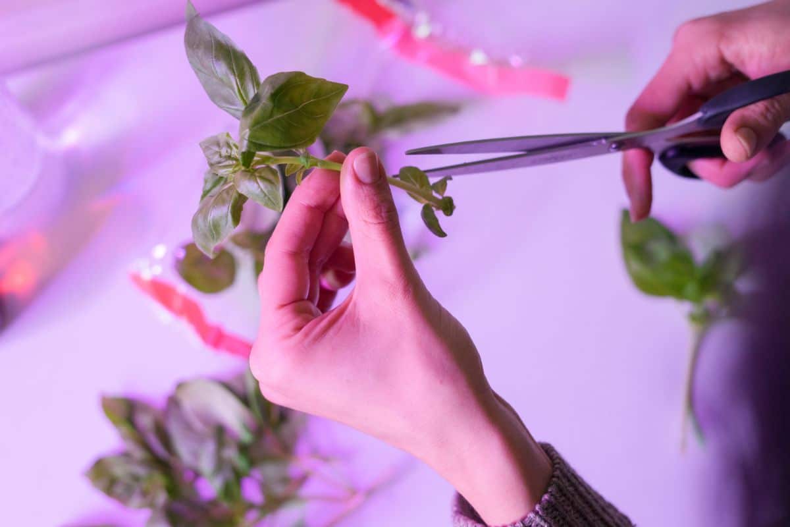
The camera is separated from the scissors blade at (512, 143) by eighteen inches.
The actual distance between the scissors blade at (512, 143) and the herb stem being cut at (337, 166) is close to three inches.
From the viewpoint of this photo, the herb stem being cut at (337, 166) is sixteen inches away.
